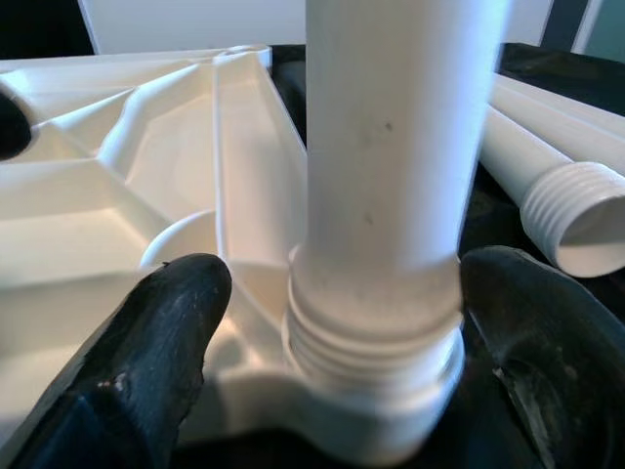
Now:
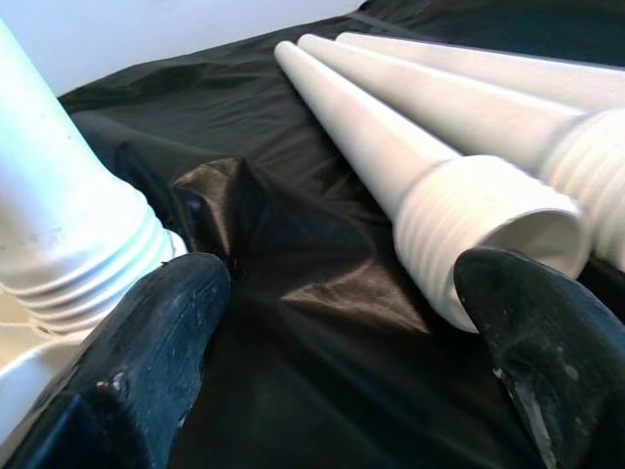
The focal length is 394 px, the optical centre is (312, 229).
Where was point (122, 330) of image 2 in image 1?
on the gripper
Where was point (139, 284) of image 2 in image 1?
on the gripper
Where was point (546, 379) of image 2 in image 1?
on the gripper
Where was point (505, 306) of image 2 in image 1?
on the gripper
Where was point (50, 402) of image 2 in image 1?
on the gripper
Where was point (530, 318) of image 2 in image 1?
on the gripper
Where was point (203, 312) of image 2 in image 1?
on the gripper
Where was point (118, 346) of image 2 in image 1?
on the gripper
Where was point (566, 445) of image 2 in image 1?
on the gripper
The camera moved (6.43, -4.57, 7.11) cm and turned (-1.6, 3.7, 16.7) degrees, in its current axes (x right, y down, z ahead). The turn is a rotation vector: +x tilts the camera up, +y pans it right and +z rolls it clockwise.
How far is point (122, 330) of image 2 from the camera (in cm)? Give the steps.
Same point in image 1: it moves with the camera, so can't triangulate
Estimated depth ≈ 6.4 cm
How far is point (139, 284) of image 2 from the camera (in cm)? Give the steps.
Same point in image 1: it moves with the camera, so can't triangulate
Estimated depth ≈ 7.8 cm
